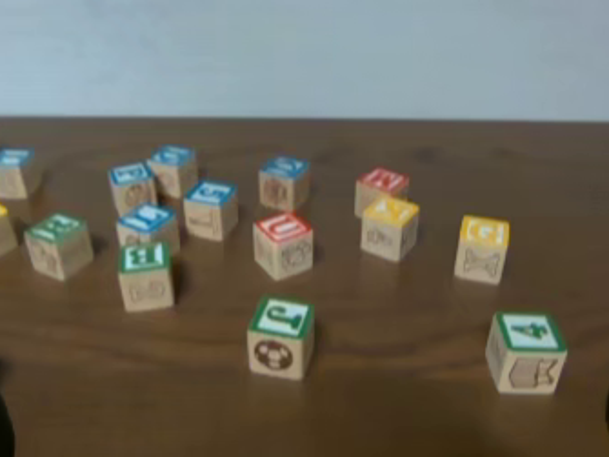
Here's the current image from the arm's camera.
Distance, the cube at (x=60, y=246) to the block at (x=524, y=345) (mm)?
285 mm
